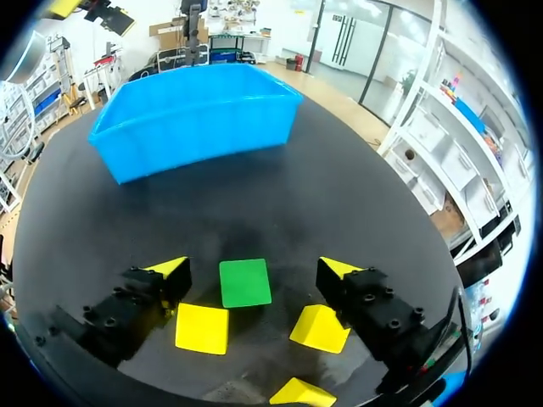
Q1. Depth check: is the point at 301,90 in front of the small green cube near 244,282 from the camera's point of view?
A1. No

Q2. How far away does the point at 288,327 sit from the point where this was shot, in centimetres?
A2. About 10cm from the camera.

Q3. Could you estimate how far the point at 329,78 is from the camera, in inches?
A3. That's 105in.

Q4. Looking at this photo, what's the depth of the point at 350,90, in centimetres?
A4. 244cm.

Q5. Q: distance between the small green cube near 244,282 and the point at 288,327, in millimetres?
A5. Around 54mm, point to point.

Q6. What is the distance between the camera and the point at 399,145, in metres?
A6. The camera is 0.96m from the point at 399,145.

